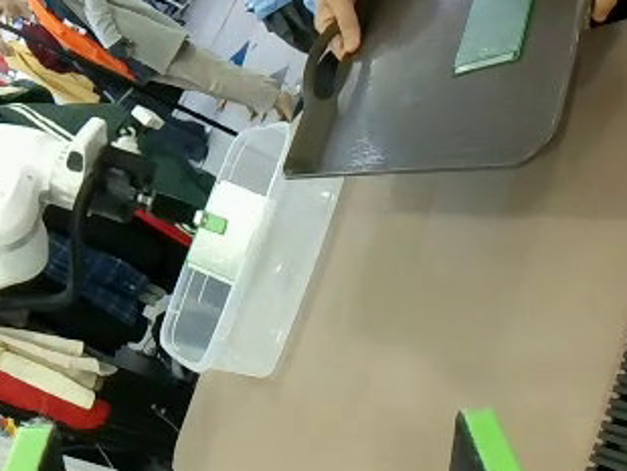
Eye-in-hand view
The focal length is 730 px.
Operator: Say which is more distant from the camera: the spot at (381, 27) or the spot at (557, 71). Reply in plain English.
Robot: Of the spot at (381, 27) and the spot at (557, 71), the one with the larger depth is the spot at (381, 27).
Operator: Between the spot at (545, 377) and the spot at (363, 429), which is at greater depth? Reply in plain English.
Robot: Comparing the spot at (545, 377) with the spot at (363, 429), the object at greater depth is the spot at (363, 429).
Operator: How far is the spot at (209, 261) beyond the spot at (504, 93) as seen from the camera? I need it in metres. Reply in plain English.
Robot: Relative to the spot at (504, 93), the spot at (209, 261) is further back by 0.508 m.
Operator: Could you estimate how far the spot at (565, 368) is from the camera? I need it in metres. Reply in plain English.
Robot: The distance between the camera and the spot at (565, 368) comes out to 0.523 m.
Operator: Give an estimate of the distance between the spot at (363, 429) and the spot at (557, 71). I need it in metres. Reply in plain English.
Robot: The real-world distance between the spot at (363, 429) and the spot at (557, 71) is approximately 0.401 m.
Operator: In the actual world, the spot at (209, 261) is how far from the spot at (565, 368)? I need it in metres. Reply in plain English.
Robot: The vector from the spot at (209, 261) to the spot at (565, 368) has a length of 0.618 m.
